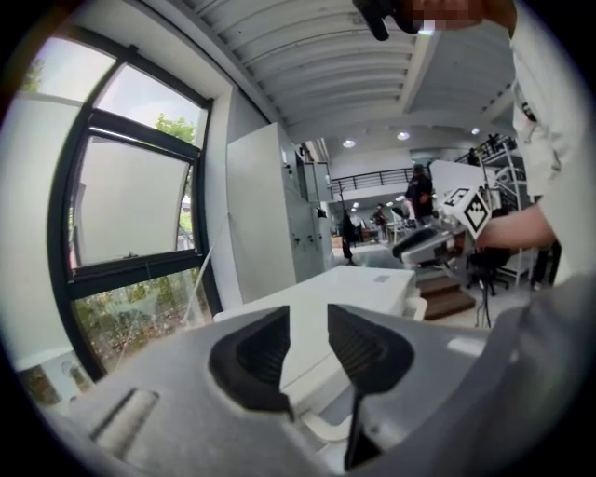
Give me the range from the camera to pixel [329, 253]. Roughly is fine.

It's 171 centimetres away.

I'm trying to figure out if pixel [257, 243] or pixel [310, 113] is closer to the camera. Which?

Pixel [257, 243] is closer.

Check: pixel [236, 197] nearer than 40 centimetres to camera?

No.

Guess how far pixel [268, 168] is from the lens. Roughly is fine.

Estimated at 74 centimetres.

